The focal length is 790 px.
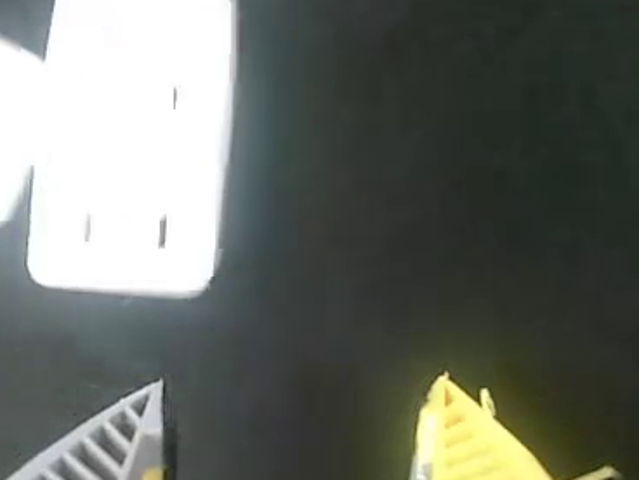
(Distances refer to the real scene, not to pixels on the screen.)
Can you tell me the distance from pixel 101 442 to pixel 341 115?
0.076 metres

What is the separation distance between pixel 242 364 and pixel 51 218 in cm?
4.7

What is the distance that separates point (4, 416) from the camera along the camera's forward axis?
5.75 inches

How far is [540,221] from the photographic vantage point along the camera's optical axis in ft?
0.507

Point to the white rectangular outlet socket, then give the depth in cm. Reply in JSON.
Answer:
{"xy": [132, 131], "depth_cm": 12.6}

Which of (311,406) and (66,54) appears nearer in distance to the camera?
(66,54)

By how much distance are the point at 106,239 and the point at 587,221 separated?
0.090 meters

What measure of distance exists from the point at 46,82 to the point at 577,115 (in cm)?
9.6

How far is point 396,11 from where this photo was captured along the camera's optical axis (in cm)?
15.1

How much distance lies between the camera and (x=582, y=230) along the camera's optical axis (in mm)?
155

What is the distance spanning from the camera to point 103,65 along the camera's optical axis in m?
0.126

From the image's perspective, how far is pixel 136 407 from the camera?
4.48 inches

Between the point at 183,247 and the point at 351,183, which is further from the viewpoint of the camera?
the point at 351,183

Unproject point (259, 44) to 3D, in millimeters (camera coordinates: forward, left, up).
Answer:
(149, 11, 36)

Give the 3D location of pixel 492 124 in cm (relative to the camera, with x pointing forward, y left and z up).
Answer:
(15.3, -3.2, 2.1)

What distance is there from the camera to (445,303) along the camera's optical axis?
0.504 ft

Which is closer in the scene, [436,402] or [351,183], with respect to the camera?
[436,402]

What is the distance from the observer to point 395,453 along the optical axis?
154 millimetres
